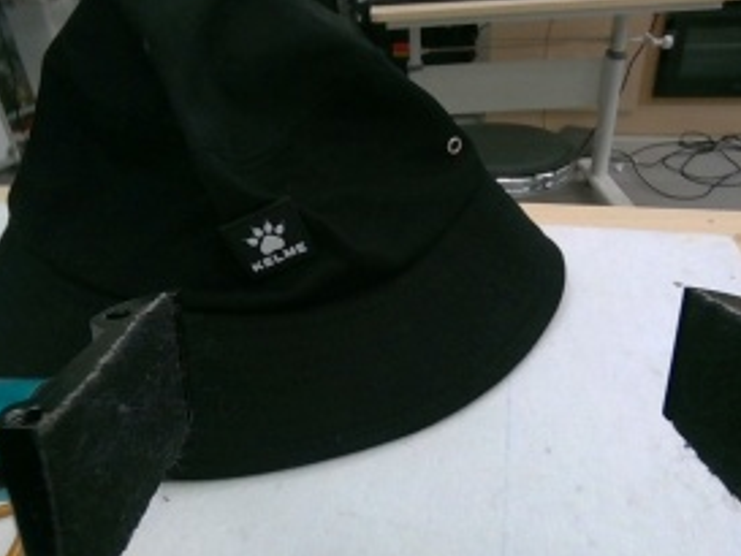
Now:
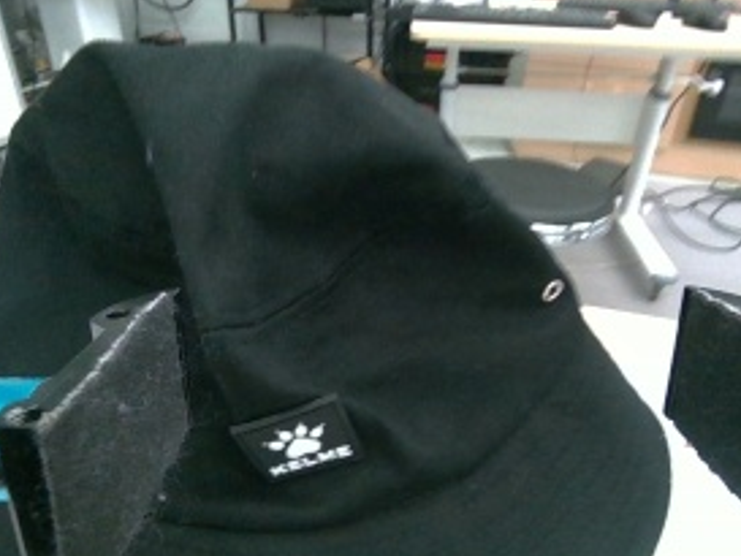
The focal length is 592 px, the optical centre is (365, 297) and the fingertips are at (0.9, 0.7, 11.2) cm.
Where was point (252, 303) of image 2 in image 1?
[228, 148]
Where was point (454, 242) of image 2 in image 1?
[374, 112]
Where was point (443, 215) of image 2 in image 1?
[361, 88]
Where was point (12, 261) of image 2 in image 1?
[53, 157]
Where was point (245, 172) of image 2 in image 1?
[212, 59]
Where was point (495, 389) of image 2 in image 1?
[416, 215]
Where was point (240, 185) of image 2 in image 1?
[209, 67]
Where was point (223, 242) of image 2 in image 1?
[203, 103]
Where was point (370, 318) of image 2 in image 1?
[317, 167]
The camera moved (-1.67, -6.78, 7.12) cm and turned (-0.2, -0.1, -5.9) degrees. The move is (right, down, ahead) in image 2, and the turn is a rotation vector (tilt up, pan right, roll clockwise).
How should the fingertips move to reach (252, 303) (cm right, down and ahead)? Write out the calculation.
Same point in image 1: (228, 148)
Lens distortion: small
With the camera's turn undone = (228, 148) rotated by (0.2, 0.1, 5.9) degrees = (245, 133)
Disparity in y = 133 - 303 = -170 px
Pixels from centre = 133 - 297 = -164 px
Depth = (focal length * move down - pixels from centre * move ahead) / disparity = (592 * (-6.78) - (-164) * 7.12) / (-170) = (-4013.76 - (-1167.68)) / (-170) = -2846.08 / (-170) = 16.7 cm
Right of the camera = (x - centre x) * depth / focal length = (252 - 365) * 16.7 / 592 = -3.2 cm
Down from the camera = (y - centre y) * depth / focal length = (303 - 297) * 16.7 / 592 = 0.2 cm
From the fingertips = (right, down, depth) - fingertips = (-3.2, 0.2, 16.7) - (0.9, 0.7, 11.2) = (-4.1, -0.5, 5.5) cm
If I closed now, would that point be between the fingertips? no
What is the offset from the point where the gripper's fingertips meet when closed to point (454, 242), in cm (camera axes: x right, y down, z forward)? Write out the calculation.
Same point in image 1: (374, 112)
Lens distortion: small
With the camera's turn undone = (374, 112) rotated by (0.2, 0.1, 5.9) degrees = (394, 112)
Disparity in y = 112 - 242 = -130 px
Pixels from centre = 112 - 297 = -185 px
Depth = (focal length * move down - pixels from centre * move ahead) / disparity = (592 * (-6.78) - (-185) * 7.12) / (-130) = (-4013.76 - (-1317.2)) / (-130) = -2696.56 / (-130) = 20.7 cm
Right of the camera = (x - centre x) * depth / focal length = (454 - 365) * 20.7 / 592 = 3.1 cm
Down from the camera = (y - centre y) * depth / focal length = (242 - 297) * 20.7 / 592 = -1.9 cm
From the fingertips = (right, down, depth) - fingertips = (3.1, -1.9, 20.7) - (0.9, 0.7, 11.2) = (2.2, -2.6, 9.5) cm
If I closed now, would that point be between the fingertips? no
